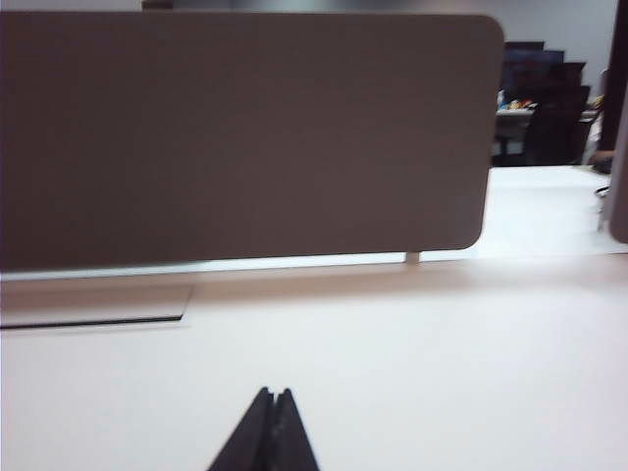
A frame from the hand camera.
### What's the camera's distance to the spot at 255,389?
402 mm

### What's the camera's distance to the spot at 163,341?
477 mm

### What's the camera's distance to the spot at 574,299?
571 mm

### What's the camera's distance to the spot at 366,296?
577 mm

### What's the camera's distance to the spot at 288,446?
81 mm

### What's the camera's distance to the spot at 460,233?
658 mm

